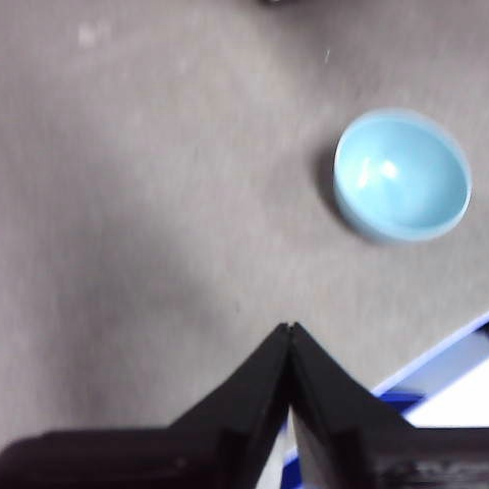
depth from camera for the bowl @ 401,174 That's 17.4in.
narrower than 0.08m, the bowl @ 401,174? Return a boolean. false
